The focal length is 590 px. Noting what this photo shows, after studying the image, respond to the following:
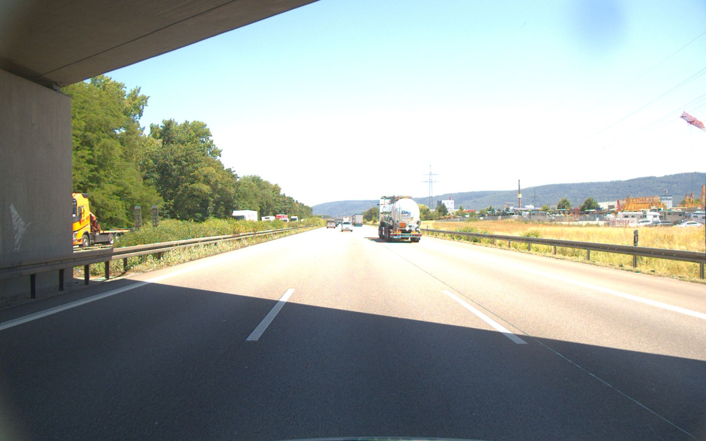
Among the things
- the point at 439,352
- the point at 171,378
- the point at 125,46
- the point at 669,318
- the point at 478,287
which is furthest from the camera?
the point at 478,287

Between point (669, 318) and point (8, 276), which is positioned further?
point (8, 276)

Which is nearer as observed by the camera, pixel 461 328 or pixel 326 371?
pixel 326 371

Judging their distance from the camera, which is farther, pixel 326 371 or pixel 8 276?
pixel 8 276

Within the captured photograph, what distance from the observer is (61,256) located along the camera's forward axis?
1481 centimetres

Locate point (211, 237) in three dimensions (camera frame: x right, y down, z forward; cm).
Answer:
(-682, 90, 2746)

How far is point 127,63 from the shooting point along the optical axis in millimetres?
13377

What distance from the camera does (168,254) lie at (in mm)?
19463

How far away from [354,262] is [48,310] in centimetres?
1316

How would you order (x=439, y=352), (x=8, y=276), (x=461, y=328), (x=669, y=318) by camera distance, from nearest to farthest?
(x=439, y=352), (x=461, y=328), (x=669, y=318), (x=8, y=276)

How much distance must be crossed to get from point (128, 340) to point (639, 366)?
6.00m

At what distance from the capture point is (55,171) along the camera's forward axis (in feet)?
47.8

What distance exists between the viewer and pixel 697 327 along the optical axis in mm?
8789

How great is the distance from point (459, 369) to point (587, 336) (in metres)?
2.82

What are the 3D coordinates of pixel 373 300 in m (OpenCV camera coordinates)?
(0.27, 1.54, 11.54)

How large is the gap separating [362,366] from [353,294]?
245 inches

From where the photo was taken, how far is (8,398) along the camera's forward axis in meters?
5.03

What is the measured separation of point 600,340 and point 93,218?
43259mm

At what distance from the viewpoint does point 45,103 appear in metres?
14.2

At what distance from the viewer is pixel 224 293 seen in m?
12.5

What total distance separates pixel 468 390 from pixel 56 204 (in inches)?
496

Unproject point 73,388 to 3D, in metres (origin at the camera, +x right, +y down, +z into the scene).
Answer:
(-2.57, 1.47, 5.35)

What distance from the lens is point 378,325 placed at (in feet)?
28.5
